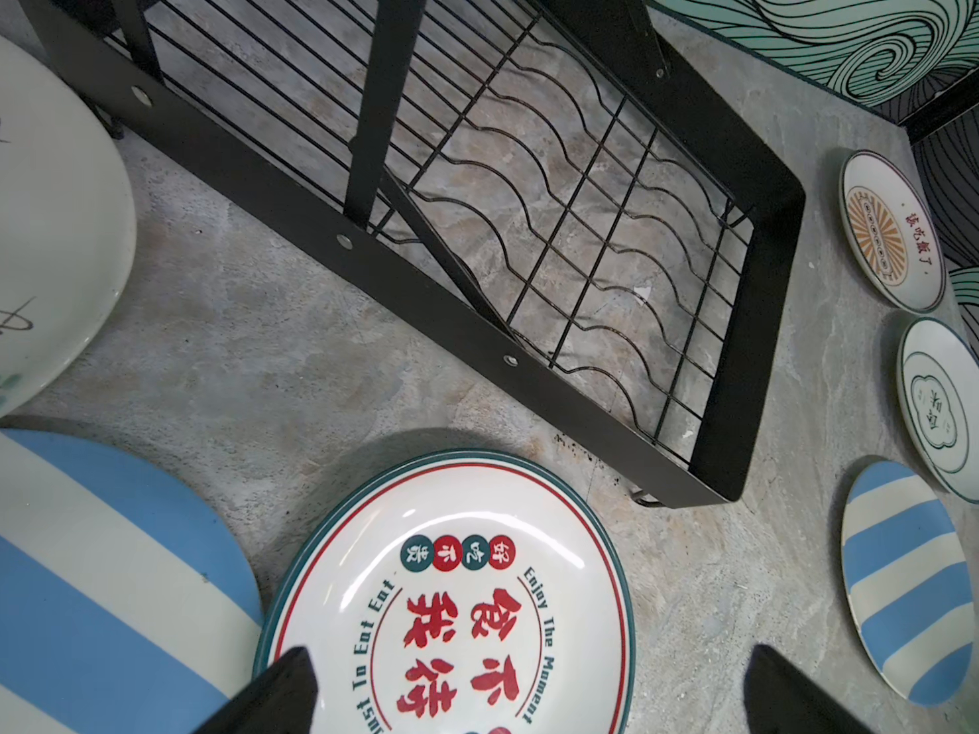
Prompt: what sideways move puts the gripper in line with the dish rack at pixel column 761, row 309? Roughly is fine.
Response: right by 18 cm

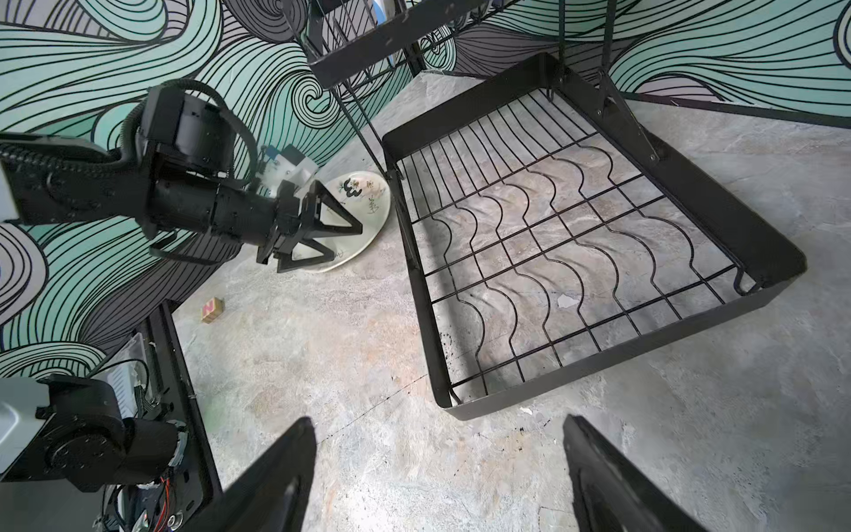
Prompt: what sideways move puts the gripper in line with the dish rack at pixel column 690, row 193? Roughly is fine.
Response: right by 24 cm

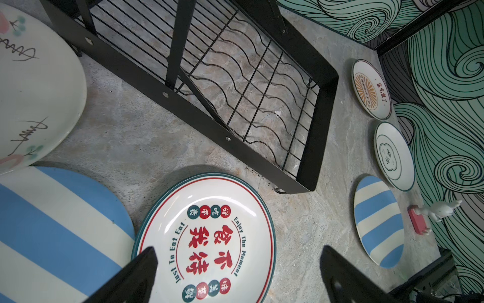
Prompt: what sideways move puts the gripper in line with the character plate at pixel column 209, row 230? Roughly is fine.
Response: left by 4 cm

